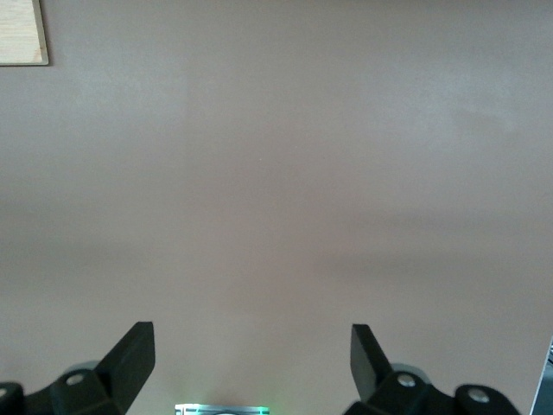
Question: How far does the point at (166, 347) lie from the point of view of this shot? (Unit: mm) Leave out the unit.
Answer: 667

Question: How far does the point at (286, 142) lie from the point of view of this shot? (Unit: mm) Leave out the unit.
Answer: 577

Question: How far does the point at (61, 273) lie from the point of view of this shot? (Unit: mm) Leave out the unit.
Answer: 621

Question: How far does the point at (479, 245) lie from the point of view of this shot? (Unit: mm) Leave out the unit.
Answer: 635

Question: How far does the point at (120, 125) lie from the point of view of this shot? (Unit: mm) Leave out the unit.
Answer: 561

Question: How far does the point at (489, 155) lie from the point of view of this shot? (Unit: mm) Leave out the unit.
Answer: 593

